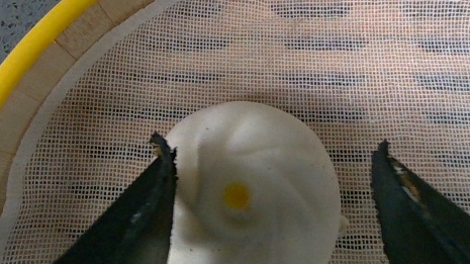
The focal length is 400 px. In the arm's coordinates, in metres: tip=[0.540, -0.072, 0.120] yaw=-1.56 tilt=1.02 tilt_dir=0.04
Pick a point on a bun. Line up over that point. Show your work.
Bun: pixel (249, 205)
Spot straight below the gripper: (267, 166)
Gap right in the image ≈ -0.005 m
Gap up in the image ≈ -0.010 m
Image right, in the arm's axes = (cos(yaw), sin(yaw)) = (cos(-1.56), sin(-1.56)) = (0.011, -1.000)
Image up, in the arm's axes = (-sin(yaw), cos(yaw)) = (1.000, 0.011)
Move = gap right × image right + gap up × image up = -0.005 × (0.011, -1.000) + (-0.010) × (1.000, 0.011) = (-0.010, 0.005) m
Goal = tip + move = (0.540, -0.072) + (-0.010, 0.005) = (0.530, -0.067) m
Length of the move = √((-0.010)² + 0.005²) = 0.011 m
Lined up already (within 0.02 m)? 0.011 < 0.02, so yes
